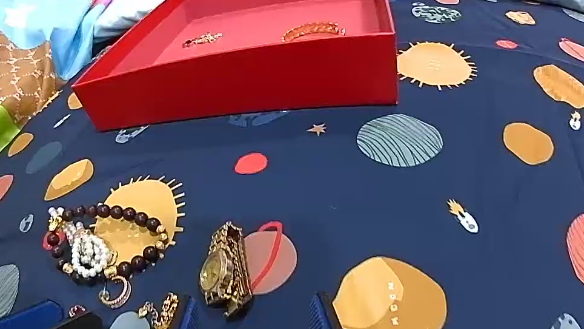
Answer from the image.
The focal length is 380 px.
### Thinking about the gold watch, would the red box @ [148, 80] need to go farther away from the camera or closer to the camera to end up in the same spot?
closer

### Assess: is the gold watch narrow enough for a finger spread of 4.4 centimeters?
yes

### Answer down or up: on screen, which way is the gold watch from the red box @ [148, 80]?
down

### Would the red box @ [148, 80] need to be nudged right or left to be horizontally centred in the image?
right

